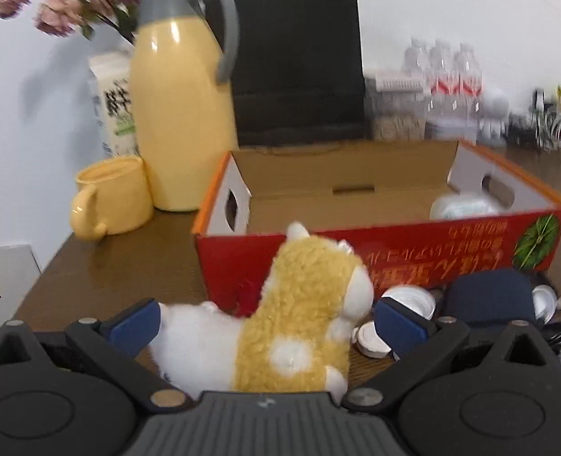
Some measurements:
**I'd like the distance from the camera to the point at (522, 114). Roughly is fine.**
631 mm

**how much deeper in the frame is the point at (361, 368) than the point at (179, 411)
Roughly is fine.**
148 mm

**Looking at this photo, what's the depth of the point at (37, 246)? Roughly is fine.**
716 mm

**Which is farther out, the point at (323, 45) or the point at (204, 89)?**
the point at (323, 45)

**Measure how far the point at (37, 246) and the point at (204, 89) are from each other. Roughly is fine.**
676 mm

**Distance of the point at (323, 45) relative to the point at (33, 4)? Roughly is fine.**
625 mm

**Please tell me the depth of the point at (33, 4) as seen from the camera. Roughly is fine.**
451 mm

